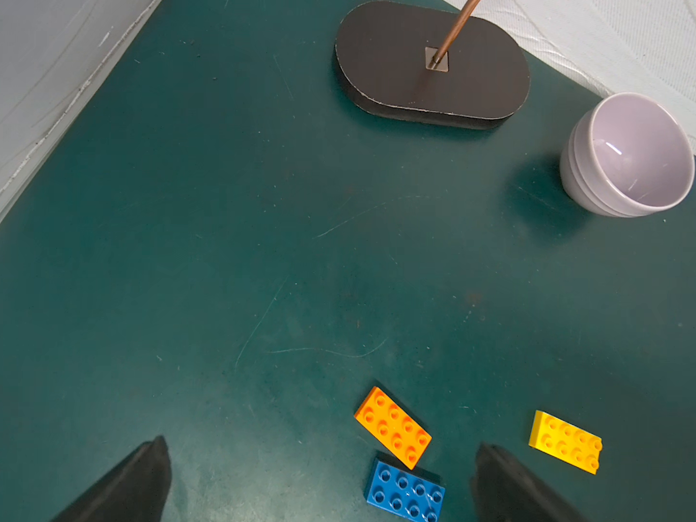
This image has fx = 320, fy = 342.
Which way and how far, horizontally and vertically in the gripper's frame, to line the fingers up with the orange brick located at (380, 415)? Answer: Right: 0.050 metres / down: 0.140 metres.
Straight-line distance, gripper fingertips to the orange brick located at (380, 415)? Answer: ~0.209 metres.
